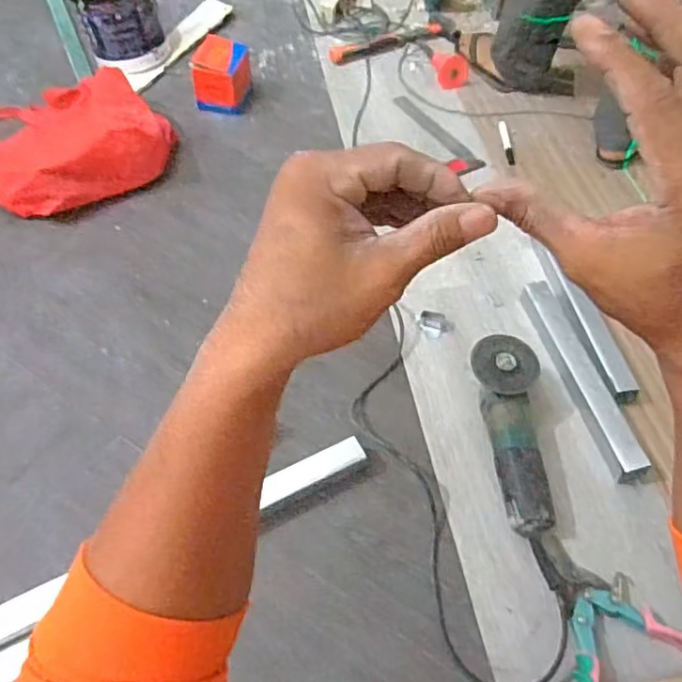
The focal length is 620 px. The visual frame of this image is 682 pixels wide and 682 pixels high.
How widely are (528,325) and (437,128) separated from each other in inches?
22.45

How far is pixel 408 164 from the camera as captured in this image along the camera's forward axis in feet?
0.930

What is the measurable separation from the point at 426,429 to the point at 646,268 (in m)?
0.672

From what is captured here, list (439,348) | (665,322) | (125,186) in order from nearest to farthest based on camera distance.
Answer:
(665,322) → (439,348) → (125,186)

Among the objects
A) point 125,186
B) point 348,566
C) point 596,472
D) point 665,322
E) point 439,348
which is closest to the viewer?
point 665,322

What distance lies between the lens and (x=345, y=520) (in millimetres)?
822

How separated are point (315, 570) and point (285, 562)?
0.039m

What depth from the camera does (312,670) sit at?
72.4 centimetres

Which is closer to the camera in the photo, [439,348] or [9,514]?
[9,514]

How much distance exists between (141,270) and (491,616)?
2.519 feet

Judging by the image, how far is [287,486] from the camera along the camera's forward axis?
823 mm

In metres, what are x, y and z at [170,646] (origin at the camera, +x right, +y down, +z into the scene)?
(-0.085, 0.153, 0.325)

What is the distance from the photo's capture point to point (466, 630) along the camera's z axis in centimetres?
75.7

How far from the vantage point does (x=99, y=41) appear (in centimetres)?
135.5

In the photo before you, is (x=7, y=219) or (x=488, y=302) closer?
(x=488, y=302)

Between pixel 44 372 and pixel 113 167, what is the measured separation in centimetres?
37.8

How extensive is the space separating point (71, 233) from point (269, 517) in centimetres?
68.3

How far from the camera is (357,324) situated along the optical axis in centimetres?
28.7

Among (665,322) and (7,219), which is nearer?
(665,322)

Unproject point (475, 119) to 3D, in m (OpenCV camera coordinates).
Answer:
(0.301, -0.494, 1.356)

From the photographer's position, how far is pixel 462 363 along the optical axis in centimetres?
98.4

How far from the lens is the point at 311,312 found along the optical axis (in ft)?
0.926

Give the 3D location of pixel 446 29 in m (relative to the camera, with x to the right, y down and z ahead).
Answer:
(0.266, -0.784, 1.524)
